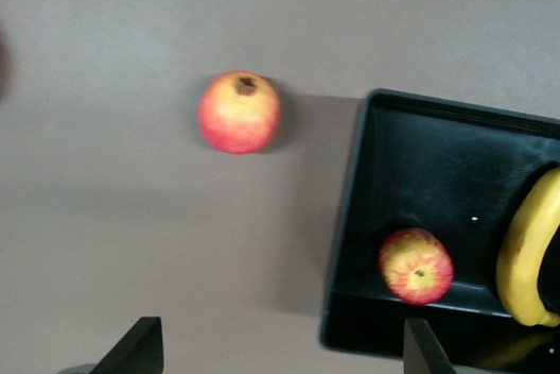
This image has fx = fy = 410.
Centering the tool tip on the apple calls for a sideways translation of 11.5 centimeters to the right.
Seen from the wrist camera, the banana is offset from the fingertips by 24.4 centimeters to the right.
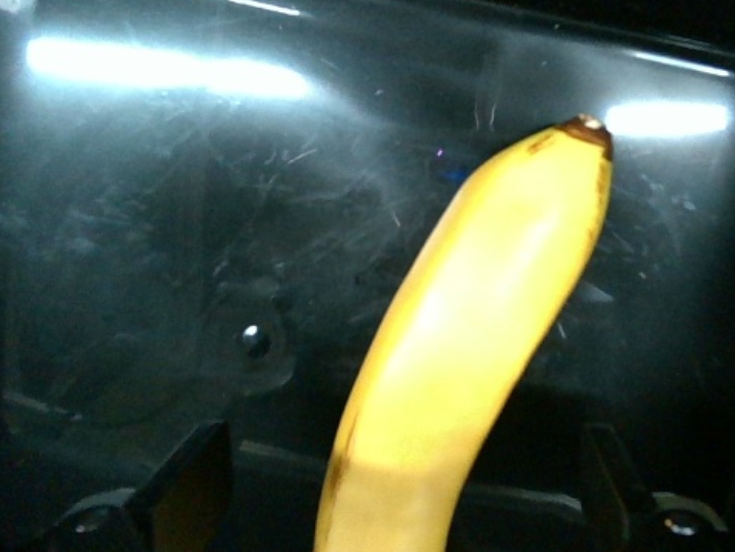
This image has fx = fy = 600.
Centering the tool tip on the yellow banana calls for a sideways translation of 1.6 centimeters to the right.
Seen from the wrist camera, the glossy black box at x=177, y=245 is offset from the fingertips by 6.8 centimeters to the left.
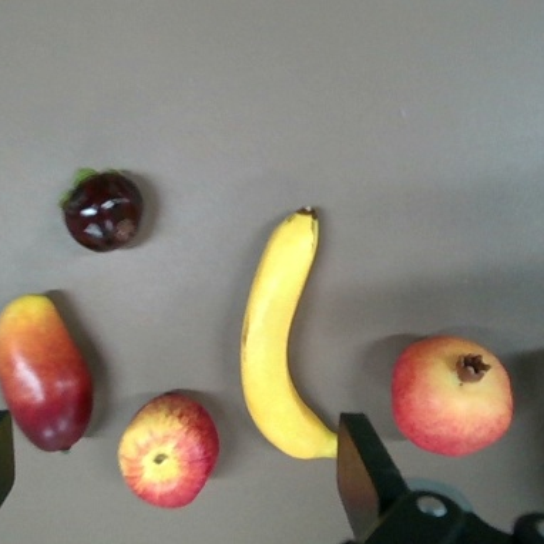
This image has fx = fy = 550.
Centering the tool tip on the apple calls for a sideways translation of 1.8 centimeters to the left.
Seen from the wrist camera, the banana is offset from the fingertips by 6.0 centimeters to the right.
